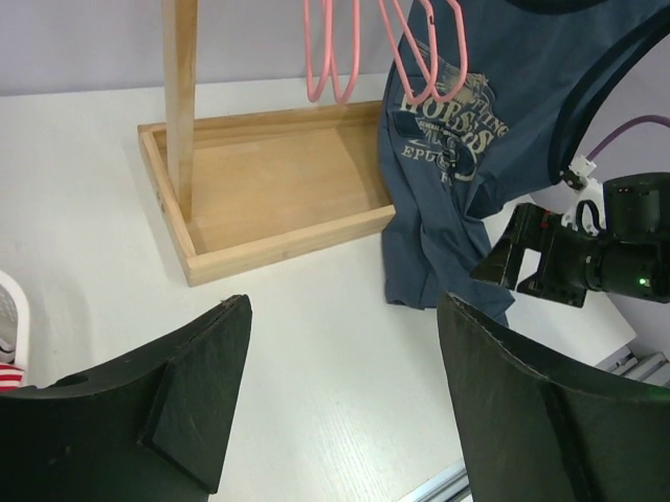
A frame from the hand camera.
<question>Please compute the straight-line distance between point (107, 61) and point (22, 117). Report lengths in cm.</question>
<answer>14.2cm.</answer>
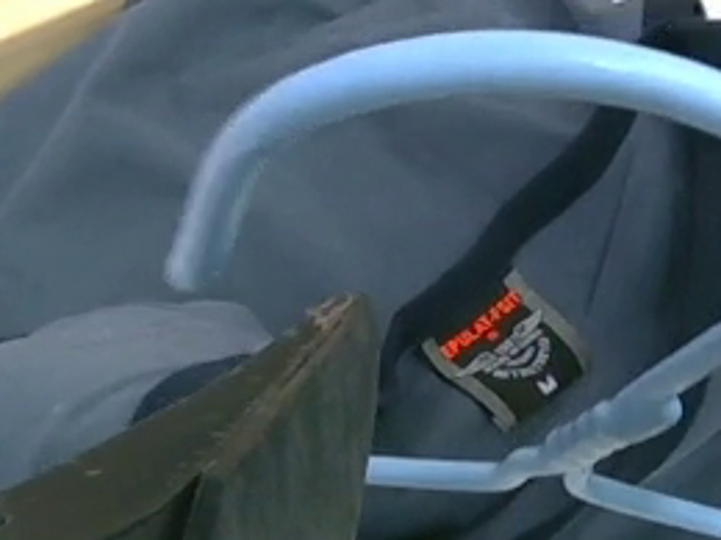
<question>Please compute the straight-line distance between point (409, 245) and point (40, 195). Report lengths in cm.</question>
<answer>11.4cm.</answer>
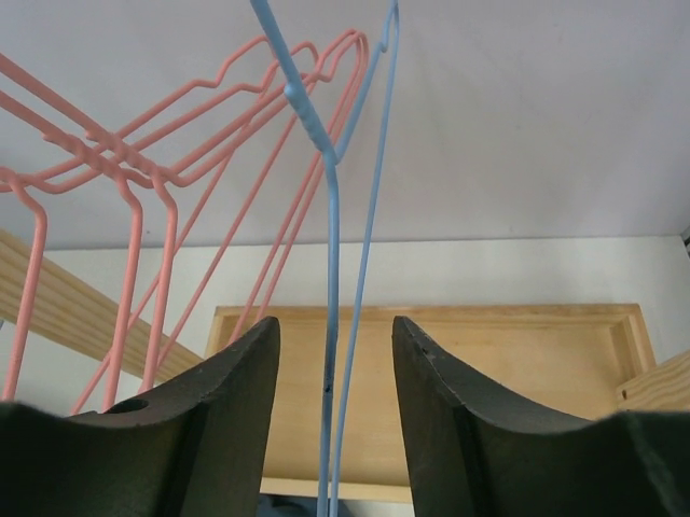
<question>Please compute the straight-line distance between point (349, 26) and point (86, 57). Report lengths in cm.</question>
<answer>27.4cm.</answer>
